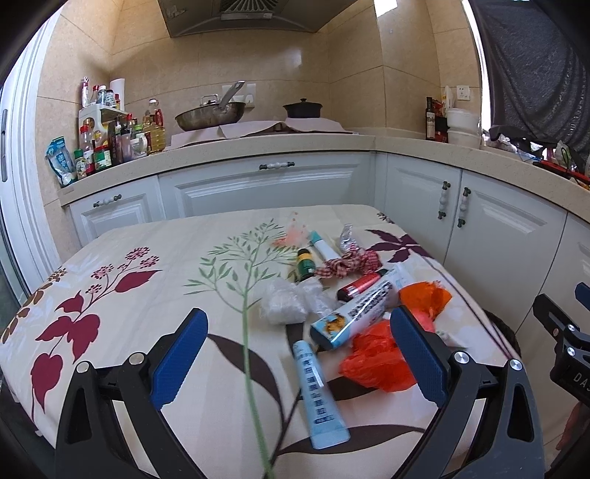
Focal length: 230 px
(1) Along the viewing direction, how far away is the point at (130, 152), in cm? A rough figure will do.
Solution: 59
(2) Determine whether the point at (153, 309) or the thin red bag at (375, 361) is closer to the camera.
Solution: thin red bag at (375, 361)
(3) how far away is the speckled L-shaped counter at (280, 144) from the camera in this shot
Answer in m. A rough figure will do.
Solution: 0.67
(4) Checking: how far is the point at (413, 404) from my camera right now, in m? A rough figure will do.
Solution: 0.12
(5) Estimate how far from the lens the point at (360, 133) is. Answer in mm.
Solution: 1026
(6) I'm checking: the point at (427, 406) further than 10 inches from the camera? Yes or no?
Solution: no
